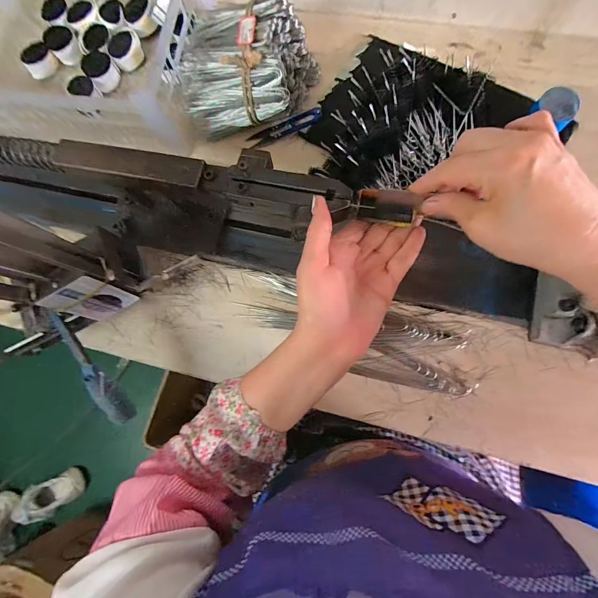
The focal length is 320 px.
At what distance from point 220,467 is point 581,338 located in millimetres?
359

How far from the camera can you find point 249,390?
0.28 metres

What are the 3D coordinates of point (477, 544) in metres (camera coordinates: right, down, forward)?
(0.110, 0.152, 0.202)

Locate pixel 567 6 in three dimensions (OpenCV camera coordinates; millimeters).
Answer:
(361, -394, 434)

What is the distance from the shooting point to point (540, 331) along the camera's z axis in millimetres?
332

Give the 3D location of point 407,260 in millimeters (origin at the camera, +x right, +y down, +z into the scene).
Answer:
(95, -34, 284)

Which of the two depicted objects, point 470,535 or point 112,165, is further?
point 112,165

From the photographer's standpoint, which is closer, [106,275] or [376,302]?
[376,302]

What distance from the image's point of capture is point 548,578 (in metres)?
0.18

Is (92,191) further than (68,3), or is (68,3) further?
(68,3)

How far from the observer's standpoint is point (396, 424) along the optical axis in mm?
407

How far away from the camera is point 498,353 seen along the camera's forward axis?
413mm

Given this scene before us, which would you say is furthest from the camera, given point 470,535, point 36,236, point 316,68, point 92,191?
point 316,68

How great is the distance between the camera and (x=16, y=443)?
109.3cm

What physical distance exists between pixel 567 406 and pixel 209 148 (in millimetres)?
594

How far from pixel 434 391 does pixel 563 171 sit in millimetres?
290

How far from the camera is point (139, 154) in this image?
0.32 meters

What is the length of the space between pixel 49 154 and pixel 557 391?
632mm

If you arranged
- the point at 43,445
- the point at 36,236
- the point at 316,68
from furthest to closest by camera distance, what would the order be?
1. the point at 43,445
2. the point at 316,68
3. the point at 36,236

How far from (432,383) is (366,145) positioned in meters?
0.31

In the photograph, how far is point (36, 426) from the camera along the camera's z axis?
1144 mm

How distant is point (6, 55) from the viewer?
529mm

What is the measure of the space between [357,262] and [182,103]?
380mm
